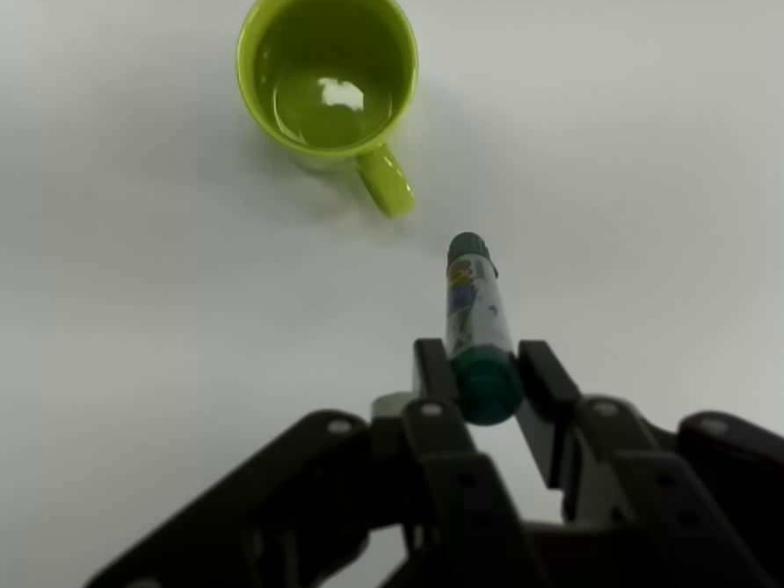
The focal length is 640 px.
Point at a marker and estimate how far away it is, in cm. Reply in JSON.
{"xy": [476, 338], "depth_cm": 16.6}
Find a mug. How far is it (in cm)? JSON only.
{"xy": [324, 44], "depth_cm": 36.2}
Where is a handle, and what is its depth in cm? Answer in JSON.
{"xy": [379, 170], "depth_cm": 32.2}
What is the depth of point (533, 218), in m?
0.403
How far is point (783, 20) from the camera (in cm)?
39.3
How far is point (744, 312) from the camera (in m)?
0.413
